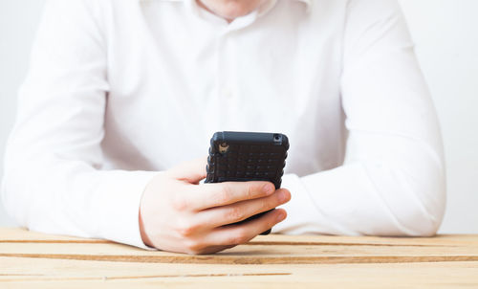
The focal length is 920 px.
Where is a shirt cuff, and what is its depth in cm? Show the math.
Pixel: (124, 207)
Edge pixels: (119, 242), (129, 171)
Size in the image = √((129 − 119)² + (242 − 171)²) = 72 px
Physical size ≈ 7.0 cm
Depth = focal length × physical size / size in the image = 920 × 7.0 / 72 = 89.4 cm
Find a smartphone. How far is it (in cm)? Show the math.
Pixel: (247, 158)
Edge pixels: (207, 159), (286, 157)
Size in the image = √((286 − 207)² + (159 − 157)²) = 79 px
Physical size ≈ 6.5 cm
Depth = focal length × physical size / size in the image = 920 × 6.5 / 79 = 75.7 cm
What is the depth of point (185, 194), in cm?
82.2
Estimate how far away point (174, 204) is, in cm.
83.7
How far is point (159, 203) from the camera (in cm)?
86.3
